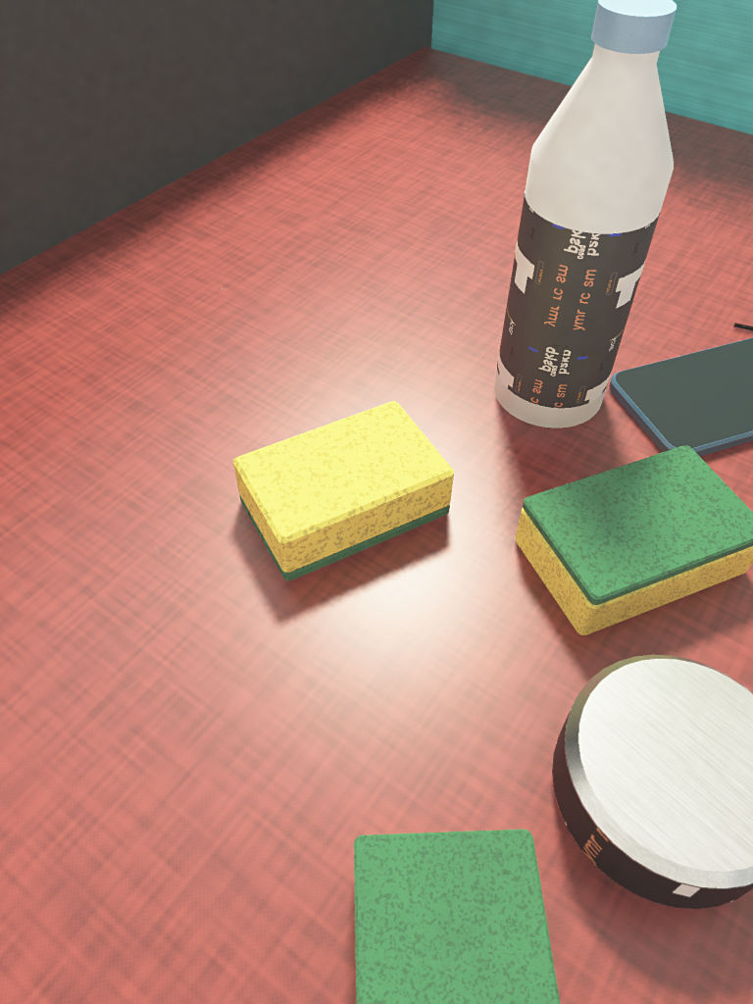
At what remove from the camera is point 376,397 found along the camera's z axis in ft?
1.468

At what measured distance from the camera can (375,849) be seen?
0.840 feet

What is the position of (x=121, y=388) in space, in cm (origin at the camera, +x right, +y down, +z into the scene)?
(-15.0, -6.6, 45.1)

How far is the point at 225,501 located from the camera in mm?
395

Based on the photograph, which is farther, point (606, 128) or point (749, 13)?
point (749, 13)

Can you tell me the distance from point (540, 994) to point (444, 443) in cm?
26.4

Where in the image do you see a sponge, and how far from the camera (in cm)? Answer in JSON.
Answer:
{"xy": [342, 488], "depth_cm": 35.8}

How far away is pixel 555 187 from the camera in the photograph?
33.6 centimetres

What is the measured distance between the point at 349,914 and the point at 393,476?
0.602ft

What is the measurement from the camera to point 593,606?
12.83 inches

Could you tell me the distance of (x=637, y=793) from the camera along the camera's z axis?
0.865ft

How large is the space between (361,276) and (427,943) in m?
0.412

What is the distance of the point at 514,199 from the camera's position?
598 millimetres

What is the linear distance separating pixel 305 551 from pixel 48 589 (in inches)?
4.81

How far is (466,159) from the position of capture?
64.2 centimetres

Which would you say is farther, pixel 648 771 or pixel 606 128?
pixel 606 128

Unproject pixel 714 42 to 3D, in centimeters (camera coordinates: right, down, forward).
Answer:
(29.2, -39.8, 66.6)
